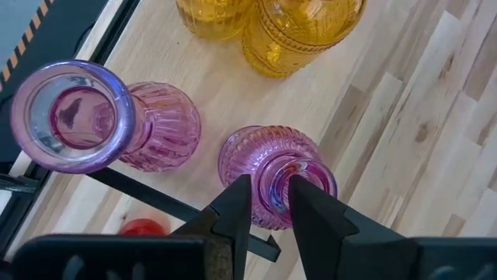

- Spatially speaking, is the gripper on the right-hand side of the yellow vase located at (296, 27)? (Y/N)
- N.
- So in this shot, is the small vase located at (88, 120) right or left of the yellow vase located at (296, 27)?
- Left.
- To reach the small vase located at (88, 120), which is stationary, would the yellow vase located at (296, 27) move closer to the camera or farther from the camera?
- Closer.
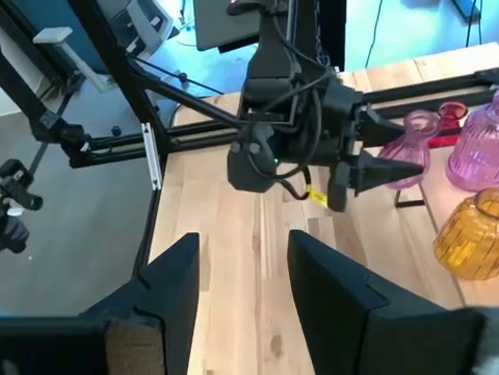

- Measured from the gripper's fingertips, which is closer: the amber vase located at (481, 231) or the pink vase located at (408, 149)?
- The amber vase.
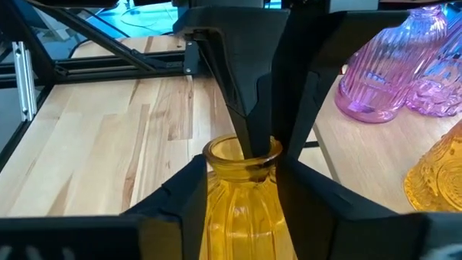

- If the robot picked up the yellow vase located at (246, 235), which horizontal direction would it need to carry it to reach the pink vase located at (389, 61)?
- Right.
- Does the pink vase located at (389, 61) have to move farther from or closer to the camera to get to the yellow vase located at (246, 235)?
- Closer.
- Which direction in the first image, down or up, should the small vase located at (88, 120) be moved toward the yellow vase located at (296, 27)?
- Up.
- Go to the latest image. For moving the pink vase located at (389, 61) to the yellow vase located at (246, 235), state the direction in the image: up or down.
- Down.
